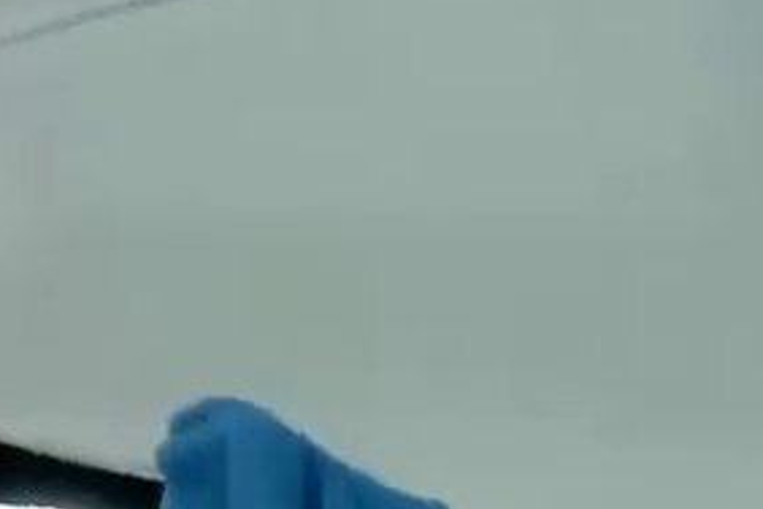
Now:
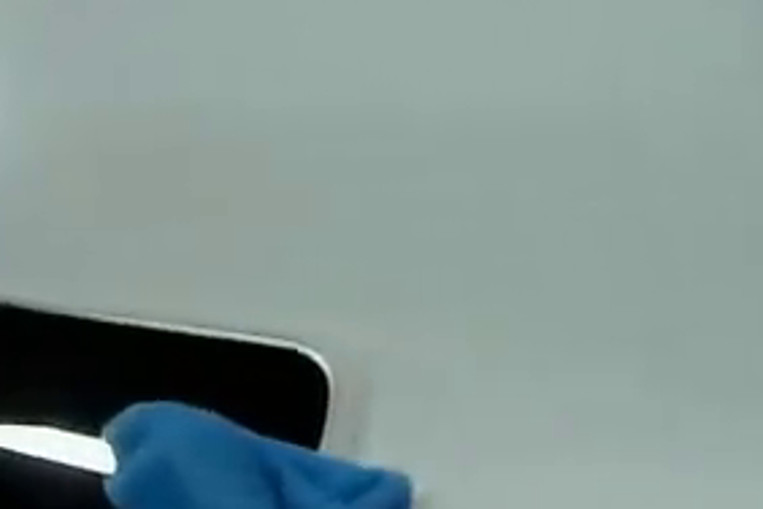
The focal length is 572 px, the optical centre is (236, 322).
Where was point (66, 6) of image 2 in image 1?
[49, 82]
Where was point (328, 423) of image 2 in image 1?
out of view
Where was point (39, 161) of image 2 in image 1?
[23, 245]
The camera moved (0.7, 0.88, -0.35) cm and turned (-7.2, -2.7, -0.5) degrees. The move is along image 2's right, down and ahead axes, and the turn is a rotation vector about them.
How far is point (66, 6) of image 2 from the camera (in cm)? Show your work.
In image 1: (49, 82)
Lens distortion: too large to triangulate
Estimated depth ≈ 33.5 cm
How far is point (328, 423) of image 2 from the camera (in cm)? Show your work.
In image 1: out of view, so can't triangulate
Estimated depth ≈ 14.7 cm
